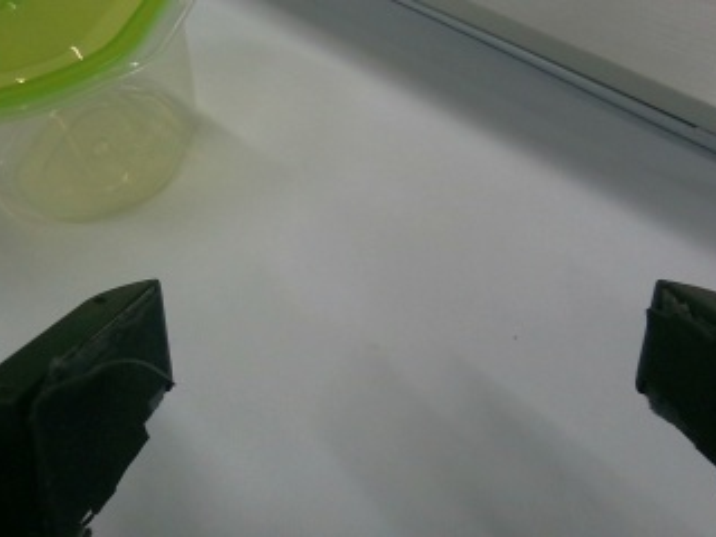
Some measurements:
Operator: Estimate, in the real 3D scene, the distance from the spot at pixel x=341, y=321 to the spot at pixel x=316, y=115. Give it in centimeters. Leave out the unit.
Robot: 9.3
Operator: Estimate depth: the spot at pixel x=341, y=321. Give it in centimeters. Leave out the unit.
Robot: 14.9
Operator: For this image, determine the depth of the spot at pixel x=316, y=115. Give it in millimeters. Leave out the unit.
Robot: 197
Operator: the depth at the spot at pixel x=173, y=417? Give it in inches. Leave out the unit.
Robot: 5.4
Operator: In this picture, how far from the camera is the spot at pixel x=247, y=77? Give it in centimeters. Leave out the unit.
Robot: 21.2
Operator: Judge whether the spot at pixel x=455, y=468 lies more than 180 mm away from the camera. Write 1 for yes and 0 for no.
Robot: 0
